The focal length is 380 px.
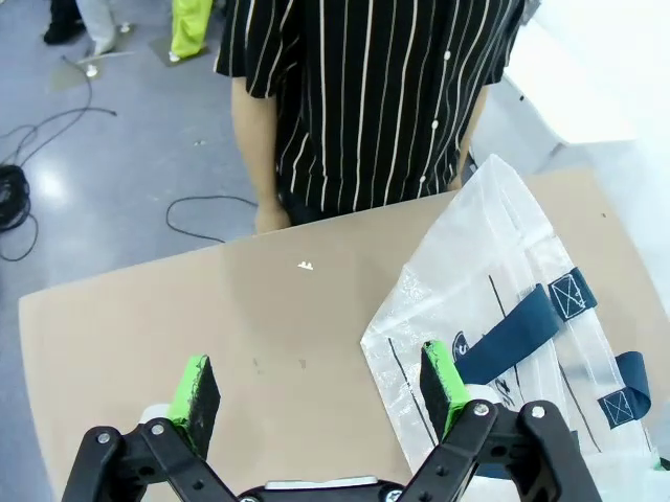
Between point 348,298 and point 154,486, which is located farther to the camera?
point 348,298

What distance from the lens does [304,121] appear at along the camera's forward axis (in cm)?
52.0

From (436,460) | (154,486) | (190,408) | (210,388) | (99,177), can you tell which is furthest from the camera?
(99,177)

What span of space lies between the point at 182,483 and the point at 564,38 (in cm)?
167.0

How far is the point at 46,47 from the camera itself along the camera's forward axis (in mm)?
1860

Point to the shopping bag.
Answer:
(513, 315)

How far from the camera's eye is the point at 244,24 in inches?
15.06

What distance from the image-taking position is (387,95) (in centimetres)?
46.4

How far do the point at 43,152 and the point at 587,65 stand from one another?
8.195 feet

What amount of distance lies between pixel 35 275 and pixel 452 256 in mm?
1627

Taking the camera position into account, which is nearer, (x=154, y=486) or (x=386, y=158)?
(x=154, y=486)

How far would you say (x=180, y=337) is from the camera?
444mm

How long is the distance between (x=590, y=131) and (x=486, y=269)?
791 mm

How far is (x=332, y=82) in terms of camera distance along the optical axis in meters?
0.45

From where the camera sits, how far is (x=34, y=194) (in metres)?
1.39

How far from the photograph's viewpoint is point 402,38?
0.40 m

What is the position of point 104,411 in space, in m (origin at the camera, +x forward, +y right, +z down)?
(0.378, -0.282, 0.190)

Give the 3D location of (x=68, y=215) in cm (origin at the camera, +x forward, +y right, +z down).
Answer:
(138.6, -117.6, -17.9)
